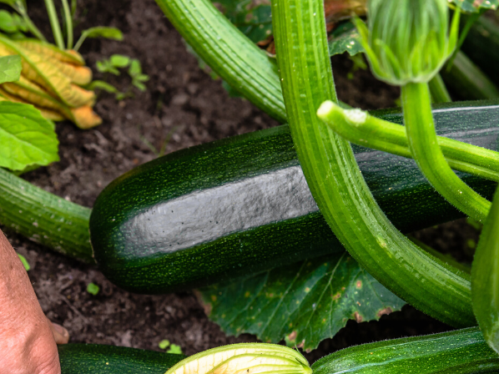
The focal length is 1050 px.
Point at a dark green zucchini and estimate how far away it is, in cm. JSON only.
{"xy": [256, 204], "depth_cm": 50.7}
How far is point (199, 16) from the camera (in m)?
0.508
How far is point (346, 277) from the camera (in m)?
0.543
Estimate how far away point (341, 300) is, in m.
0.541
